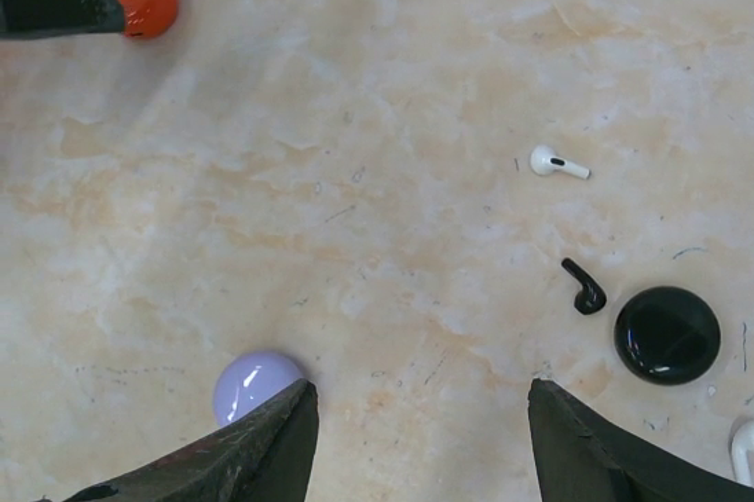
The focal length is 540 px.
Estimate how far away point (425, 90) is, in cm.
31.9
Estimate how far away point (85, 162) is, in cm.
33.9
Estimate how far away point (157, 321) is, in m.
0.312
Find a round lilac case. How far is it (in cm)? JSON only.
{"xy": [255, 384], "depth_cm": 27.6}
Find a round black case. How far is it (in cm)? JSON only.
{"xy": [668, 334], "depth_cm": 25.7}
